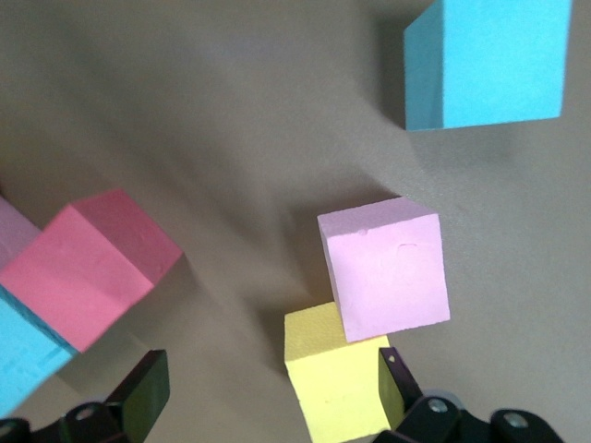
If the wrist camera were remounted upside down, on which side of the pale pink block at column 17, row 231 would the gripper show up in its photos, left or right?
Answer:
left
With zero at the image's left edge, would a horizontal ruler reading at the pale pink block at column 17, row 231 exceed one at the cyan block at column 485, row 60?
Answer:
no
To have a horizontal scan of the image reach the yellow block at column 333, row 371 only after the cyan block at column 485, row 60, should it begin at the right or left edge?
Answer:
right
